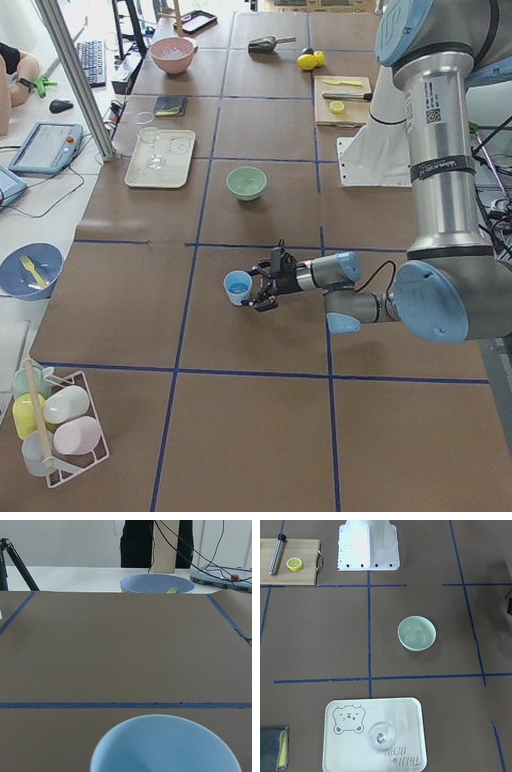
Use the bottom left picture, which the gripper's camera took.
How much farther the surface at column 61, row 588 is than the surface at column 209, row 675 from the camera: 26 in.
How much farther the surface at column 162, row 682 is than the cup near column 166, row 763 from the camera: 7 in.
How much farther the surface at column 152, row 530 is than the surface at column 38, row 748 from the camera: 38 in.
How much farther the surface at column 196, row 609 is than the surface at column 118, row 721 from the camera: 11 in.
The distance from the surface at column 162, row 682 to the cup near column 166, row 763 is 7 in.
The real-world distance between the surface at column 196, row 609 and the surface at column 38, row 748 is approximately 17 in.
